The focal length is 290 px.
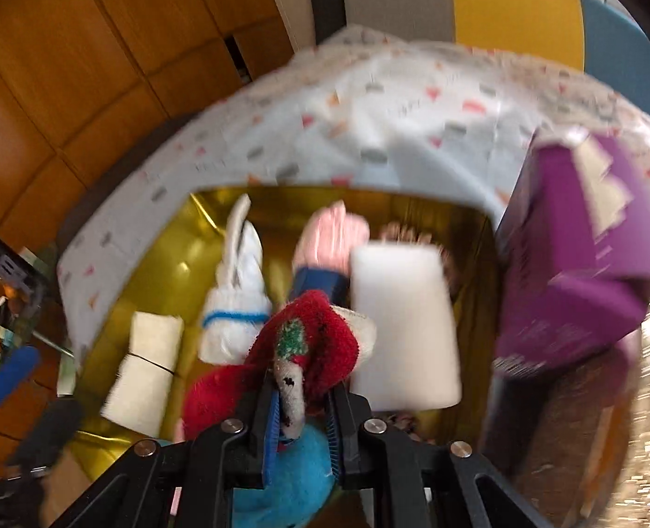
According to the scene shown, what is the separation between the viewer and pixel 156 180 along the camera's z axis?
44.3cm

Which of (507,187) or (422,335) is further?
(507,187)

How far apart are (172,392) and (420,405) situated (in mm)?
192

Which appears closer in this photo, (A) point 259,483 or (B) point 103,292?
(A) point 259,483

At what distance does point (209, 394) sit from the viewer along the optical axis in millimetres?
107

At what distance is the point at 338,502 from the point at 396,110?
1.392 ft

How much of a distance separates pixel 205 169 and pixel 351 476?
17.13 inches

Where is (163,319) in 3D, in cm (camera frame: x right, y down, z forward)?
(-13.8, 4.5, 21.2)

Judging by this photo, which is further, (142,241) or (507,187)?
(142,241)

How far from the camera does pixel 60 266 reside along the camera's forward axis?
1.295 feet

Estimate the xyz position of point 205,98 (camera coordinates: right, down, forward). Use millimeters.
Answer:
(-459, -687, 939)

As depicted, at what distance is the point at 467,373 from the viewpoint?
0.143 m

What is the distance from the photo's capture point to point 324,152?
1.061ft

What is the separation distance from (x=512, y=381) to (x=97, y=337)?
0.325 meters

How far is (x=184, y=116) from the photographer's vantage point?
671 mm

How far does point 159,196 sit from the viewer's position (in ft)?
1.311

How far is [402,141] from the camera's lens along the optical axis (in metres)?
0.306

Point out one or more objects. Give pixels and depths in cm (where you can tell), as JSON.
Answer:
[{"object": "gold tray", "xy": [155, 268], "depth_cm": 24.1}, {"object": "ornate gold tissue box", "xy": [634, 435]}]
